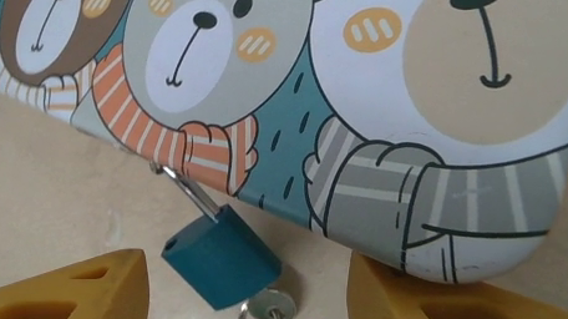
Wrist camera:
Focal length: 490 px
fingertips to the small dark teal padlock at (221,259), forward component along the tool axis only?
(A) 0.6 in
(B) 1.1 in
B

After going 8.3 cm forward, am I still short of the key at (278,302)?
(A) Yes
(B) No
B

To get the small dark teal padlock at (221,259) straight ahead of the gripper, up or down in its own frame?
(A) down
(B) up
A

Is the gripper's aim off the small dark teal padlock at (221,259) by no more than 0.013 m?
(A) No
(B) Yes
A

